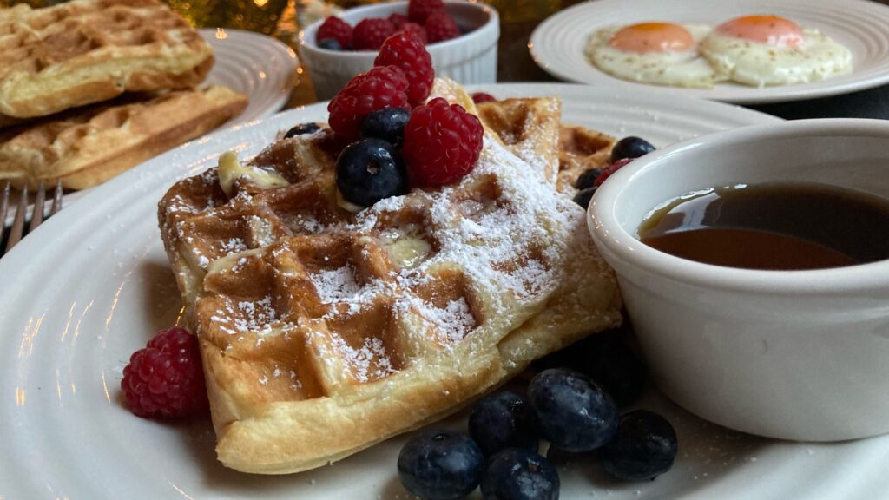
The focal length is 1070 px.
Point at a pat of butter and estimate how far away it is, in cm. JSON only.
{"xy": [248, 172], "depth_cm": 27.3}
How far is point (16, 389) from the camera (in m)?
0.236
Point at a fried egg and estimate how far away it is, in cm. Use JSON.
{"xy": [773, 52], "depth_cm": 45.0}
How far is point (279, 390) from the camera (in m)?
0.222
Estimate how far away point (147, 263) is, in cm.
28.8
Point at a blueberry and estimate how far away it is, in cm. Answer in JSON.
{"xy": [572, 410], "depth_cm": 20.9}
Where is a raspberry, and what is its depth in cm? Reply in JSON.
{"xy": [441, 143], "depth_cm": 24.7}
